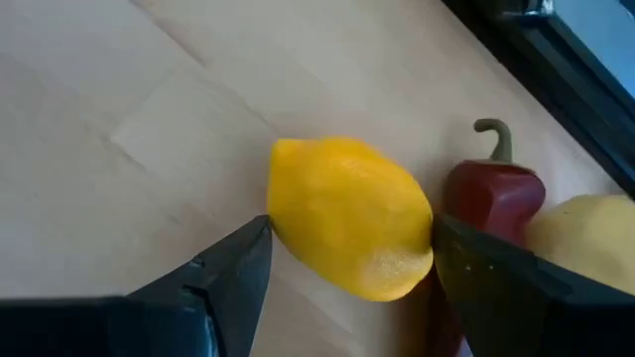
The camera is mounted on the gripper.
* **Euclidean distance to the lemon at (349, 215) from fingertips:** 14 mm
